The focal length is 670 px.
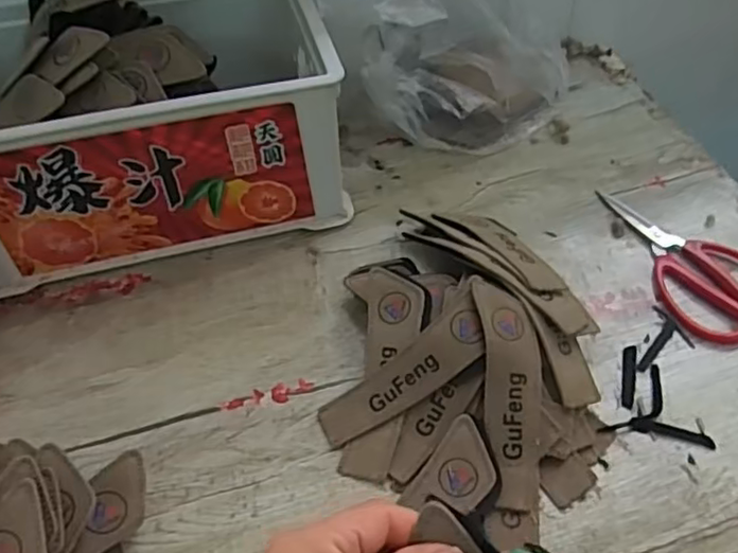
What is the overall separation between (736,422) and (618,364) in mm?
89

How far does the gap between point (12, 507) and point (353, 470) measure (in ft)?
0.675

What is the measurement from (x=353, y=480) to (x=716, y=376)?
286 millimetres

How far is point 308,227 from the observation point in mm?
642

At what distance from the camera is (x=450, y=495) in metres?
0.438

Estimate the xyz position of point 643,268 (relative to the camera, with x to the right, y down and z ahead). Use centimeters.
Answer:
(24.1, -0.7, 58.1)

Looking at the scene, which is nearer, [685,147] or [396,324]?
[396,324]

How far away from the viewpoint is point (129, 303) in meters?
0.589

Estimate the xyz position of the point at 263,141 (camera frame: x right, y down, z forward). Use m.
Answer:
(-0.087, -0.112, 0.563)

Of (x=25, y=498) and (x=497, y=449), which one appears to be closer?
(x=25, y=498)

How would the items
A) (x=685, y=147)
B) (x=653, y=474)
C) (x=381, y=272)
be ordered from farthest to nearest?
(x=685, y=147)
(x=381, y=272)
(x=653, y=474)

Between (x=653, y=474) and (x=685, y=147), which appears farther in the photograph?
(x=685, y=147)

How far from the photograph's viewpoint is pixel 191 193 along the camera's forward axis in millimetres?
583

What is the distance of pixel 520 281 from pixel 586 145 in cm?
27.2

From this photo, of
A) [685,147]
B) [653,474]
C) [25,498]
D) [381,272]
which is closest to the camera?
[25,498]

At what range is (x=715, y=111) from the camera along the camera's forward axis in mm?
1190

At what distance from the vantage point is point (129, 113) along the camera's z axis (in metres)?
0.506

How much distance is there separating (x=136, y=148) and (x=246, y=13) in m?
0.233

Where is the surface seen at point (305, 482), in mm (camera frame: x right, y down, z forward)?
(-43, 142, 466)

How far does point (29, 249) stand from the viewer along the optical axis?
58.4 centimetres

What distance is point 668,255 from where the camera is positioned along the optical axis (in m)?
0.586

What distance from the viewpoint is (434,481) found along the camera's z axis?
444mm

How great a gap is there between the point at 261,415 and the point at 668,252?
1.239 feet
